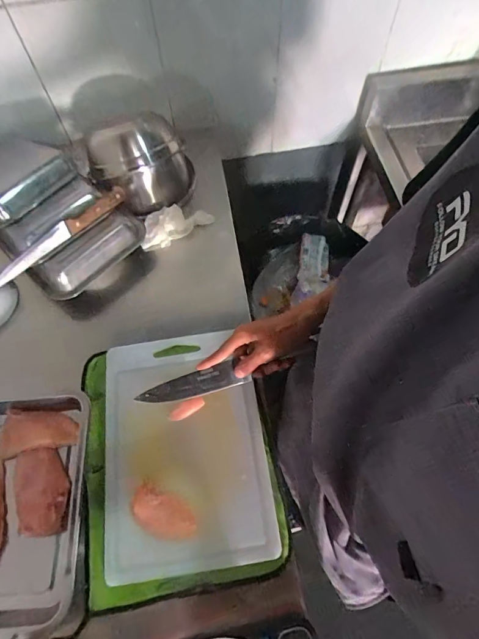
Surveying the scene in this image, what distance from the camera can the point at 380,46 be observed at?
0.831m

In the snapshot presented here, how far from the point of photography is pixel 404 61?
862mm

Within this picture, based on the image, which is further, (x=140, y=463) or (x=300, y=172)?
(x=300, y=172)

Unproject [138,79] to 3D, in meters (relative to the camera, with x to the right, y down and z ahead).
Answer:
(-0.230, -0.548, 0.859)

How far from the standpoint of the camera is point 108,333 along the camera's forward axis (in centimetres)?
87.1

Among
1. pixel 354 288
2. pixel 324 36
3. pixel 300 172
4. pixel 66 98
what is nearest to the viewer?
pixel 354 288

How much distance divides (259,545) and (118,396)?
1.012ft

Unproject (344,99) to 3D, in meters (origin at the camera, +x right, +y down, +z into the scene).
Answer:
(0.263, -0.547, 0.936)

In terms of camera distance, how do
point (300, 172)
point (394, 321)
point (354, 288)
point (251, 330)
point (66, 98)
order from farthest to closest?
point (300, 172), point (66, 98), point (251, 330), point (354, 288), point (394, 321)

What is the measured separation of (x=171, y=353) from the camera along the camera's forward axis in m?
0.644

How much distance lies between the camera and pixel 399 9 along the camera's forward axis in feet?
2.517

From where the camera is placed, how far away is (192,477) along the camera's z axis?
55.1 cm

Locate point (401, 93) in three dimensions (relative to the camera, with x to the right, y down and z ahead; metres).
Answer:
(0.392, -0.547, 0.907)

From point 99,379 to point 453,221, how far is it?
554 millimetres

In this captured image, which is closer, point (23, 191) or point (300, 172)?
point (23, 191)

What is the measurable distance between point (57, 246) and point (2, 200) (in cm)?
14.6

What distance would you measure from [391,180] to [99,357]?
894 millimetres

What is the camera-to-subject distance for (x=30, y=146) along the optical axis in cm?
81.2

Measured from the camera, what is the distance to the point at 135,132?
0.730 m

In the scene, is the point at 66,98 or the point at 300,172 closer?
the point at 66,98

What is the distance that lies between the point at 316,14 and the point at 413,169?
1.505 ft

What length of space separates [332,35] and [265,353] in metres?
0.732

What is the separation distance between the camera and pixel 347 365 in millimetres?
345
